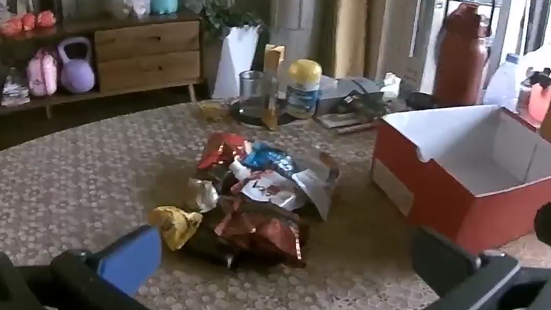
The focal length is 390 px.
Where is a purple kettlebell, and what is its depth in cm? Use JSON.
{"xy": [76, 75], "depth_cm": 155.4}
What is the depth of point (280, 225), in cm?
41.1
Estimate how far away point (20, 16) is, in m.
1.455
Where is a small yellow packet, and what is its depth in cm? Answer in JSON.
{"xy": [177, 225], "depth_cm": 41.4}
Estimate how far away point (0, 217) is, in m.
0.425
